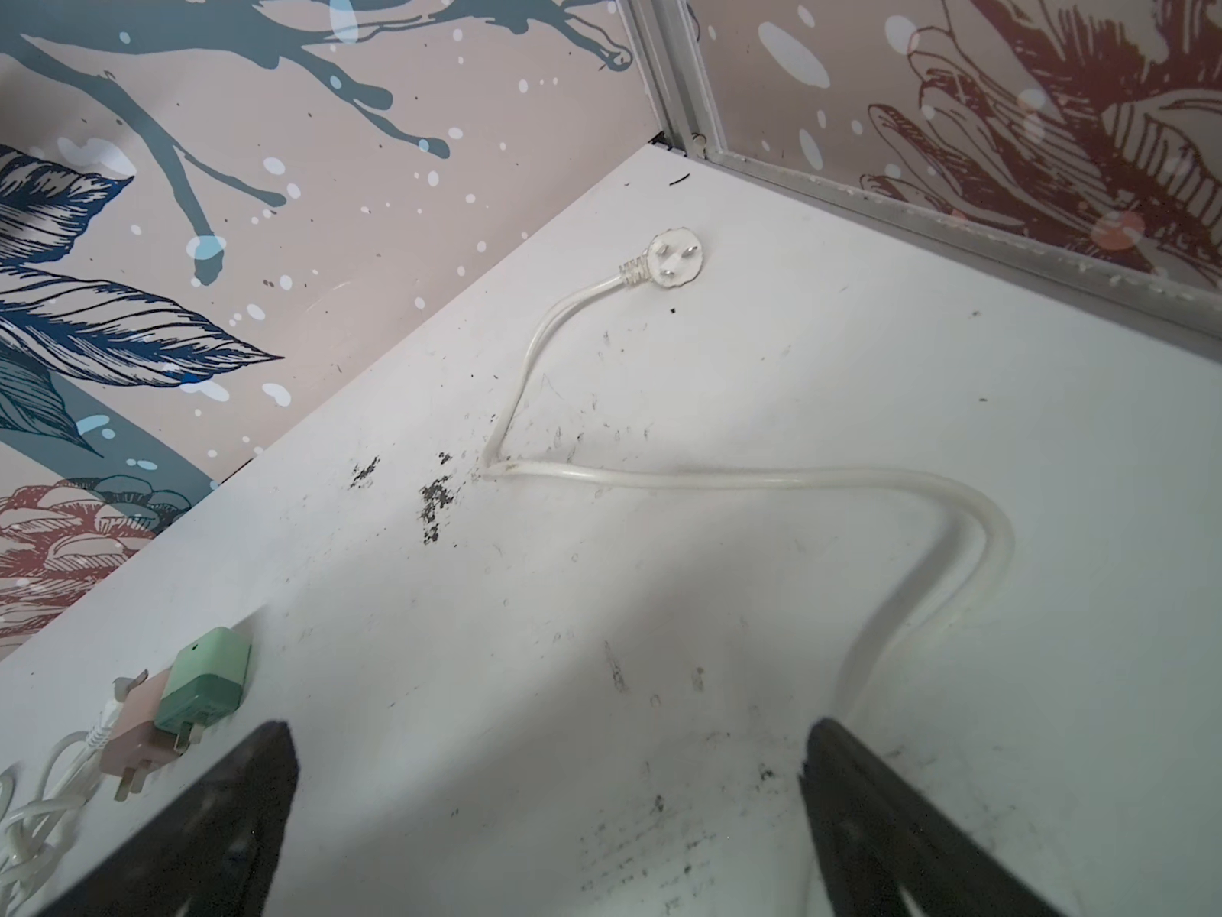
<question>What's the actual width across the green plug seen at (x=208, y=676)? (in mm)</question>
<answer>48 mm</answer>
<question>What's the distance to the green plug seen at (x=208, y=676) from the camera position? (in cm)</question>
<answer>29.8 cm</answer>
